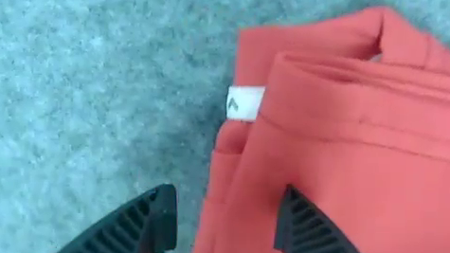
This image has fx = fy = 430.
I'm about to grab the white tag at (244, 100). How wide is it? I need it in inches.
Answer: Around 0.4 in.
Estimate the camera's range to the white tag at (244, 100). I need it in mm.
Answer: Around 142 mm.
